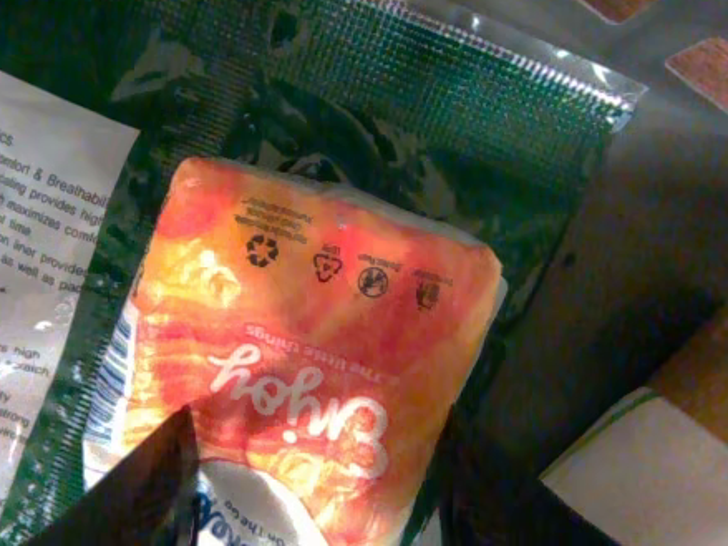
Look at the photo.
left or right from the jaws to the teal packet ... left
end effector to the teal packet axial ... 3.8 cm
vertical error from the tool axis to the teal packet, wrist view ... up 5.9 cm
